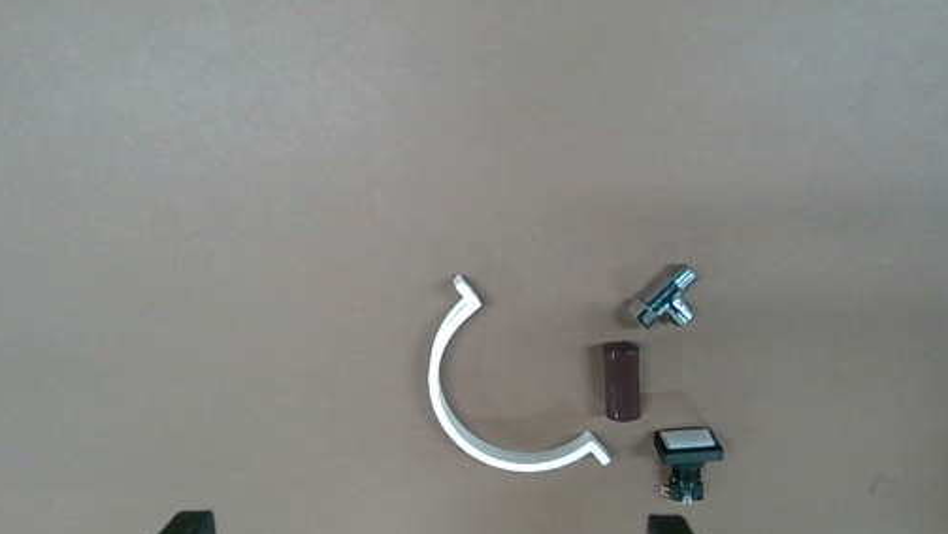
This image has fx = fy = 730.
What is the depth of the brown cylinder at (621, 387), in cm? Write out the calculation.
True span ~ 6.5 cm
Edge pixels: (620, 342), (623, 421)
Span in the image = sqrt((623 - 620)**2 + (421 - 342)**2) = 79 px
Distance = focal length * true span / span in the image = 730 * 6.5 / 79 = 60.1 cm
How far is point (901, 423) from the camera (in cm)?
63.1
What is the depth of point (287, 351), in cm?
61.2
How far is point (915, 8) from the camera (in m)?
0.56
